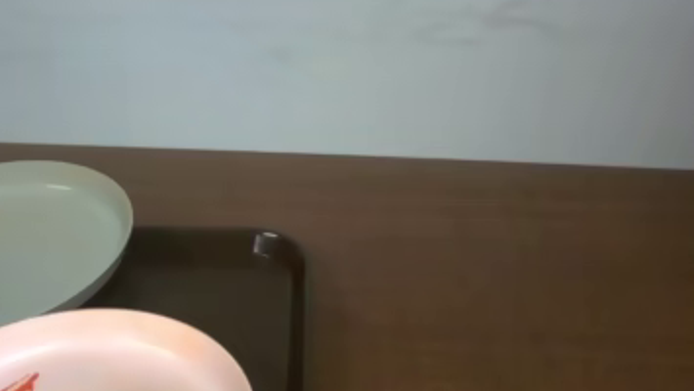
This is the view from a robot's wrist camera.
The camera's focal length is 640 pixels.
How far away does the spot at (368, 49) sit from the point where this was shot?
576 millimeters

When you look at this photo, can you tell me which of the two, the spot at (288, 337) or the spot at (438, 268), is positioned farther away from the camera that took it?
the spot at (438, 268)

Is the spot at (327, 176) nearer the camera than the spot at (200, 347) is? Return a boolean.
false

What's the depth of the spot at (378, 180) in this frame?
574 millimeters

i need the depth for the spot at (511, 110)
599 millimeters

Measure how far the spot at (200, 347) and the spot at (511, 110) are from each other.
386 millimeters

